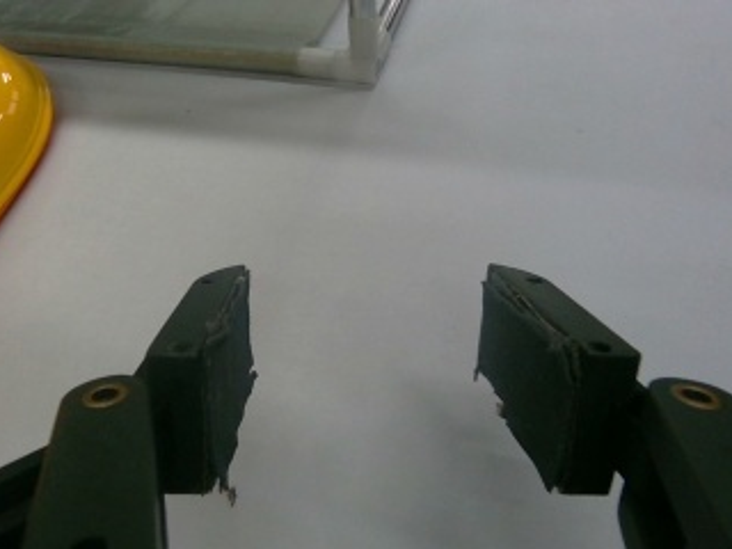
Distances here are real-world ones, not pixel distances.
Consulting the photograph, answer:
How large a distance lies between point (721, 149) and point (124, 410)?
0.661 ft

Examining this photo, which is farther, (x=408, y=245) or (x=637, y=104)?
(x=637, y=104)

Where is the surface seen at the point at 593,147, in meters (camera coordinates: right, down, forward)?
(0.080, -0.045, 0.182)

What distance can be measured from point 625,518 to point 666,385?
19 millimetres

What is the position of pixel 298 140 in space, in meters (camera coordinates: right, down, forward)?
(-0.026, -0.051, 0.189)

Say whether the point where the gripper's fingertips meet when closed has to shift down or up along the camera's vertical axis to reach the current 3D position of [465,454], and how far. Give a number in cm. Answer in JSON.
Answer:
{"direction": "down", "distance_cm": 3.7}

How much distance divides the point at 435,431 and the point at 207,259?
88 millimetres

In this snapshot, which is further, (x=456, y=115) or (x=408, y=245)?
(x=456, y=115)

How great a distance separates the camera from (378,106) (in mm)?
199

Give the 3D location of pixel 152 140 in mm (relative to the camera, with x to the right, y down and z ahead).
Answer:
(-86, -54, 193)

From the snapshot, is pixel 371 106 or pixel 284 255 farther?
pixel 371 106

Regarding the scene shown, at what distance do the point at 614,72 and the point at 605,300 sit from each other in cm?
11.1

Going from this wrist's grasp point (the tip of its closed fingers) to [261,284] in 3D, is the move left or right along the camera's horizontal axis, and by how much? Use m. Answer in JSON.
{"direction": "left", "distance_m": 0.031}

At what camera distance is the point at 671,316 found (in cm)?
14.3

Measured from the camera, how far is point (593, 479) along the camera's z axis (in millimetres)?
75

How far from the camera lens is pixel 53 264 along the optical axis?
0.521ft

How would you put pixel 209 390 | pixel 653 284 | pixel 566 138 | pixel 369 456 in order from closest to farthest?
pixel 209 390
pixel 369 456
pixel 653 284
pixel 566 138

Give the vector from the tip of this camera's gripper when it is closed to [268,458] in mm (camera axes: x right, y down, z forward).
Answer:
(-23, 39, 9)

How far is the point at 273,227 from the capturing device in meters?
0.17

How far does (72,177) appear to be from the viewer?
183 mm

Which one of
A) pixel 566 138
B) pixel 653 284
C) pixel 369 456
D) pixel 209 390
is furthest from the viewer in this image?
pixel 566 138

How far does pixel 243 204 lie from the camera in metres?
0.17

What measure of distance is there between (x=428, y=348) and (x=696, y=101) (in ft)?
0.48

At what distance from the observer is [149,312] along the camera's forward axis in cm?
14.7

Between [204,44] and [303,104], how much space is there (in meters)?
0.06

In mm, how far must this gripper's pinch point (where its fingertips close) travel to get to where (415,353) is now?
33

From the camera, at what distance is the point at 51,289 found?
0.503ft
